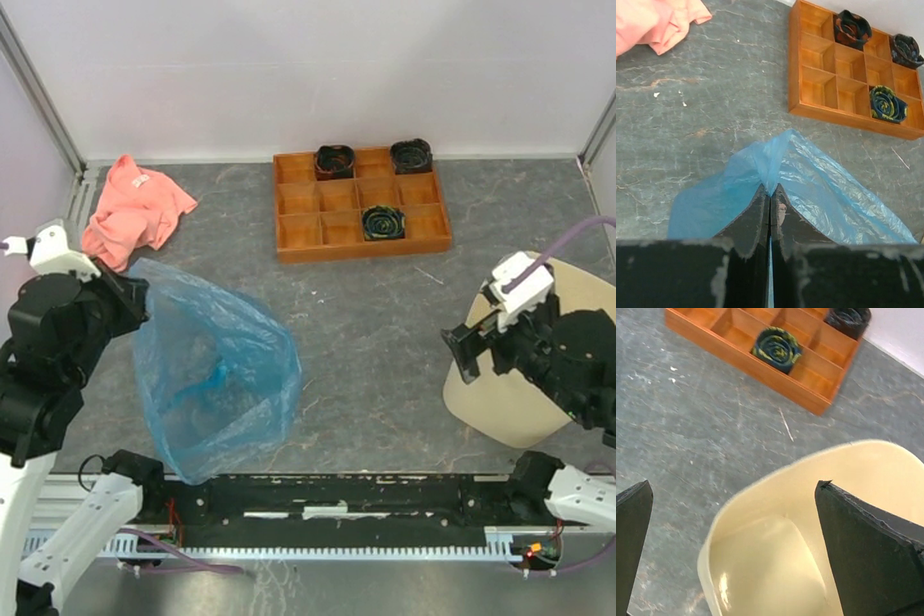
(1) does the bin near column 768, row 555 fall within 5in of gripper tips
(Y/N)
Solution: N
